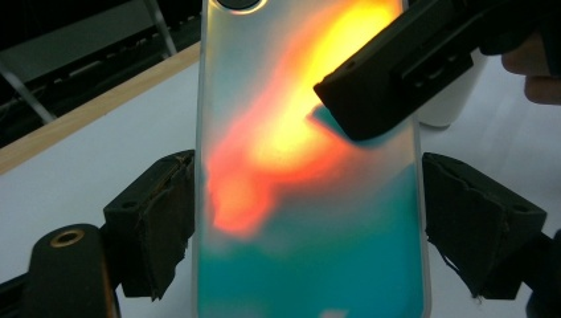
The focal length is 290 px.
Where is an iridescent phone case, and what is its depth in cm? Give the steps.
Pixel: (308, 243)
Endpoints: (197, 158), (417, 158)
Apparent size = 417 - 197 = 220 px
Actual size: about 6.3 cm
Distance = focal length * actual size / apparent size = 290 * 6.3 / 220 = 8.3 cm
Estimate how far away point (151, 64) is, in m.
1.844
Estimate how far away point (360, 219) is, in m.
0.078
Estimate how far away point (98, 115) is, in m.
0.406
